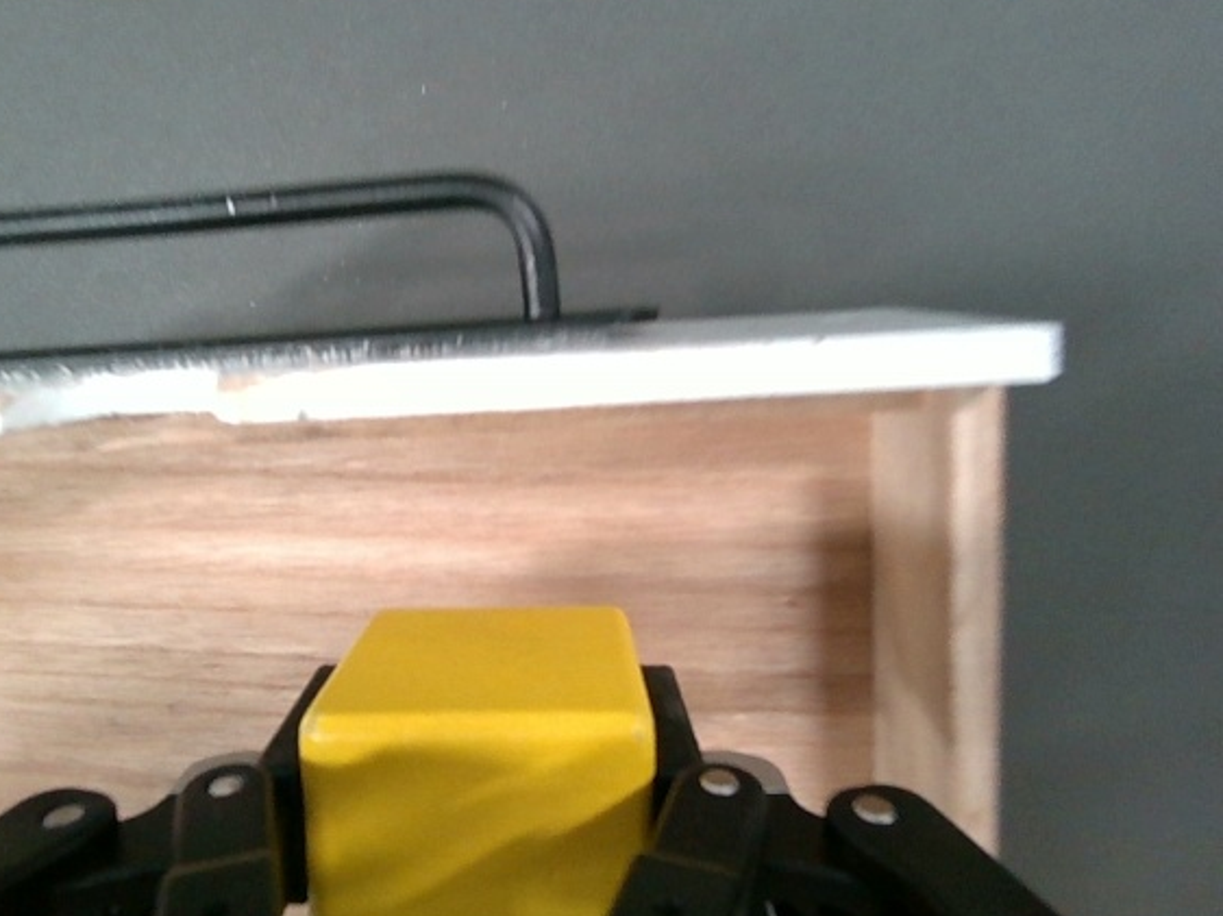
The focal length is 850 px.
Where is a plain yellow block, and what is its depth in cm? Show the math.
Position in the image: (479, 751)
Endpoints: (303, 774), (653, 774)
Apparent size = 653 - 303 = 350 px
Actual size ≈ 4.8 cm
Depth = focal length * actual size / apparent size = 850 * 4.8 / 350 = 11.7 cm
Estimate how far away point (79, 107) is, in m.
0.312
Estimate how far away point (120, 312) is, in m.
0.327
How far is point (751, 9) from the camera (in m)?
0.291
